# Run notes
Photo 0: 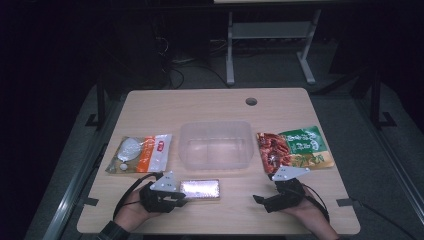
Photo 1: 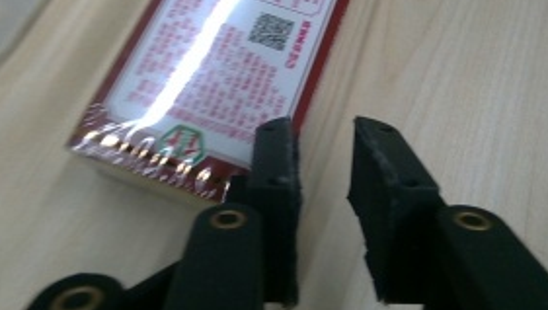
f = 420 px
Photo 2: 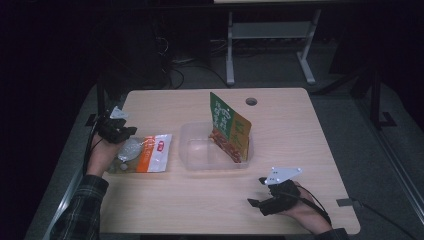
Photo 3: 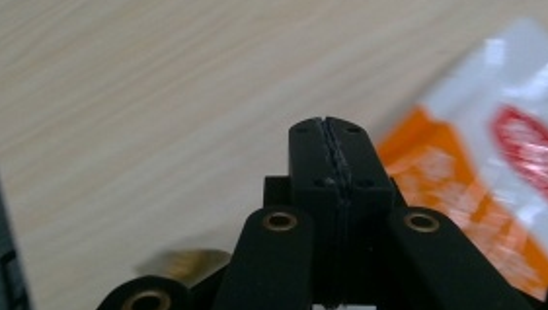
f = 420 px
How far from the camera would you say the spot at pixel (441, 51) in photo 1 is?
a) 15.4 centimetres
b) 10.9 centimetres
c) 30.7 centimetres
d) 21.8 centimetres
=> a)
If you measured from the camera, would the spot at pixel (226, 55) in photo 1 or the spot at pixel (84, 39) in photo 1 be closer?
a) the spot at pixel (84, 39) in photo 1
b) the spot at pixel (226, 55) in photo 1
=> b)
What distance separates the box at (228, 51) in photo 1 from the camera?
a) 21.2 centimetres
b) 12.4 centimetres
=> b)
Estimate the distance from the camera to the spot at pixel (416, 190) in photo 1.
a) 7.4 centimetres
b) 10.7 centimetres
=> a)
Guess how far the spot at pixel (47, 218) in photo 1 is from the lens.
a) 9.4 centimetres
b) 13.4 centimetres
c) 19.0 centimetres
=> b)
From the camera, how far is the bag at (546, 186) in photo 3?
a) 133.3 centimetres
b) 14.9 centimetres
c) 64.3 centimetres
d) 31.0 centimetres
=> b)
